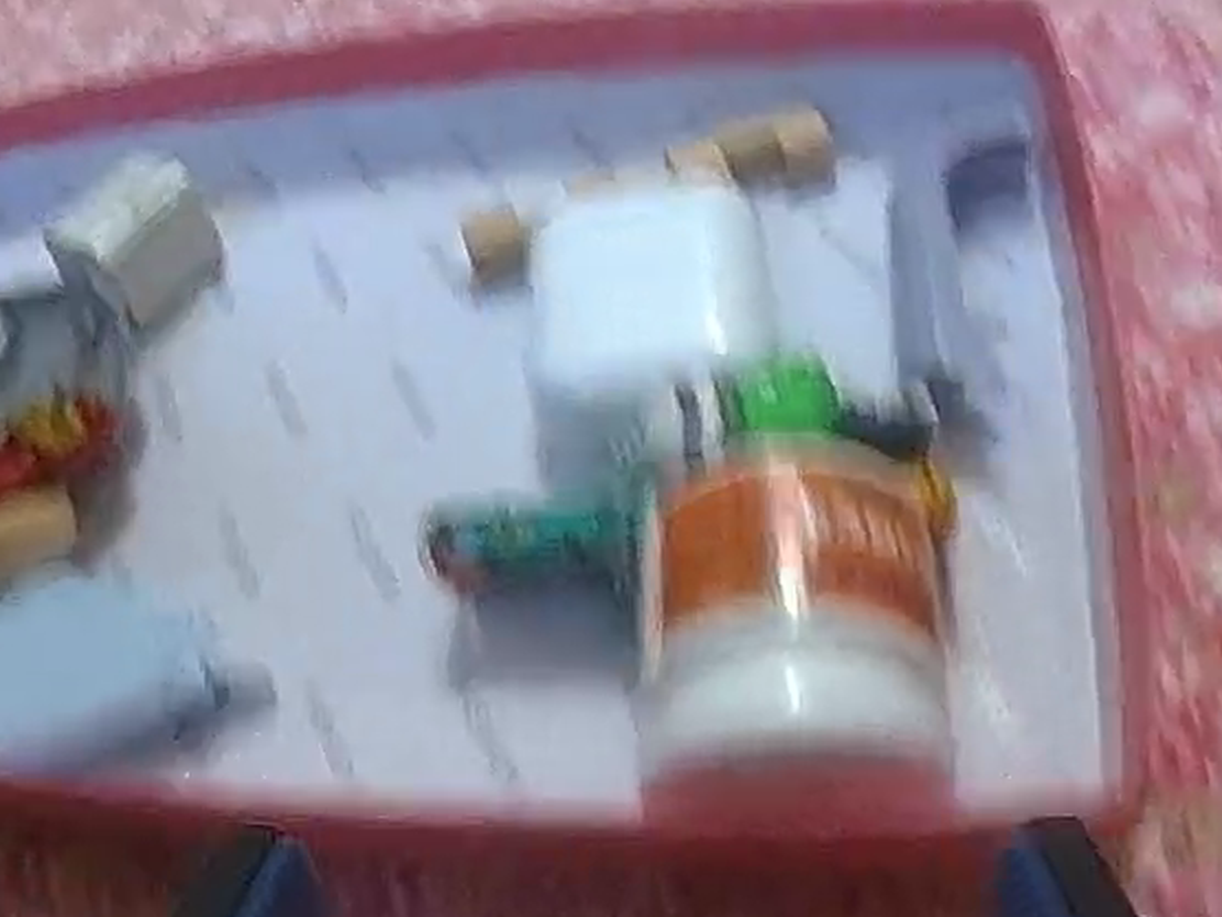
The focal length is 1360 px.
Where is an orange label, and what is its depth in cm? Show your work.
Position in the image: (763, 533)
Edge pixels: (655, 549), (934, 546)
Size in pixels = √((934 - 655)² + (549 - 546)²) = 279 px
Physical size ≈ 3.6 cm
Distance from the camera = focal length · physical size / size in pixels = 1360 · 3.6 / 279 = 17.5 cm
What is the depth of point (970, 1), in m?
0.252
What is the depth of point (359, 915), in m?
0.189
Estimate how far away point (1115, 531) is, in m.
0.189
